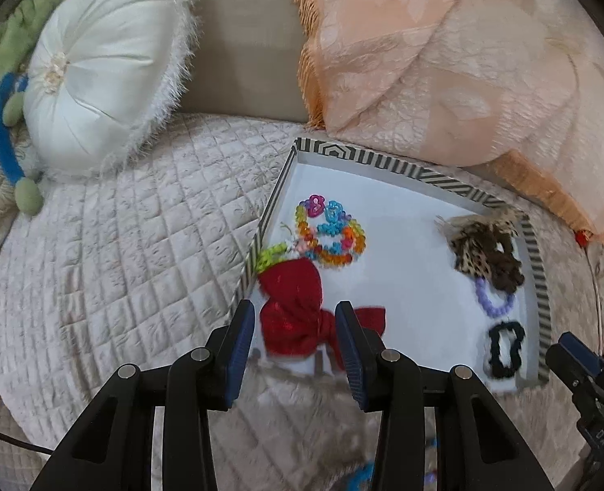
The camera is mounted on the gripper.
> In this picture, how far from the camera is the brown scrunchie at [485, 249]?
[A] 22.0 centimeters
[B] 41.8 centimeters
[A] 22.0 centimeters
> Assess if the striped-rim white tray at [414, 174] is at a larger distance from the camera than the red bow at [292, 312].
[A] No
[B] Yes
[B] Yes
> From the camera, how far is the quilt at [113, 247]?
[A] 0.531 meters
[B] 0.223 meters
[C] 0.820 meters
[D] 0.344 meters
[B] 0.223 meters
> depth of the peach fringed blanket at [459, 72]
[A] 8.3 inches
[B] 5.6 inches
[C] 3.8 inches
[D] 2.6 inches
[A] 8.3 inches
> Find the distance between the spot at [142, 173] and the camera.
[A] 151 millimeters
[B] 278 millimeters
[B] 278 millimeters
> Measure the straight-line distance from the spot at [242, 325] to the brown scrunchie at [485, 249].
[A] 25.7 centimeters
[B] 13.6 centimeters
[A] 25.7 centimeters
